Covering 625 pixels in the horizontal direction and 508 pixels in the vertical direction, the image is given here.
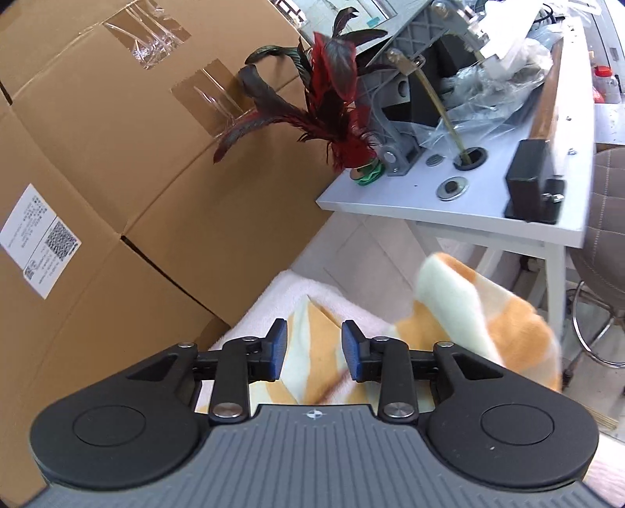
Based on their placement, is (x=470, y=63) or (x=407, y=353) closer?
(x=407, y=353)

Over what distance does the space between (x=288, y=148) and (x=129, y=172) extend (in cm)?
17.4

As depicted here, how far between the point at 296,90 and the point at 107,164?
0.733 feet

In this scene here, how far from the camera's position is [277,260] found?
32.8cm

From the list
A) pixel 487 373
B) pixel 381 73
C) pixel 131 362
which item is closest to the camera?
pixel 487 373

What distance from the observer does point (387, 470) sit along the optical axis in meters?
0.04

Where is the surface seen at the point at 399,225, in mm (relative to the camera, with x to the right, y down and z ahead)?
(130, -42, 429)

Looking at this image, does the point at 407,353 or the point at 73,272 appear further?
the point at 73,272

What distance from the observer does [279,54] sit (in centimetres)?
28.3

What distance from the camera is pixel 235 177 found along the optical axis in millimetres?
287

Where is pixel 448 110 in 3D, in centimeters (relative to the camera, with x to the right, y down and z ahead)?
(11.4, -12.1, 20.7)

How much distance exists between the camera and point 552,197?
120 mm

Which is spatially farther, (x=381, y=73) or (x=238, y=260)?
(x=238, y=260)

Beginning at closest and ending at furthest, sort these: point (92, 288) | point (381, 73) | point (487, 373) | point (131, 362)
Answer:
point (487, 373) → point (381, 73) → point (92, 288) → point (131, 362)

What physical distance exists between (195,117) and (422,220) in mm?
235

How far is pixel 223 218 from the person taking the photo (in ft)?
0.94

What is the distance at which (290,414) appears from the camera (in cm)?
5.7

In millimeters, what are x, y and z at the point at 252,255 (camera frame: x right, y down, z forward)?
(-67, 2, 312)

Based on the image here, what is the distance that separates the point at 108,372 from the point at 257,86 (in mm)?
345

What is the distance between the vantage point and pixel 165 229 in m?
0.26

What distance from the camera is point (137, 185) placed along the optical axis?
233mm

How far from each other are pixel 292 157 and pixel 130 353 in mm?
286

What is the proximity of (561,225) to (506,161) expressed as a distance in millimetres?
78
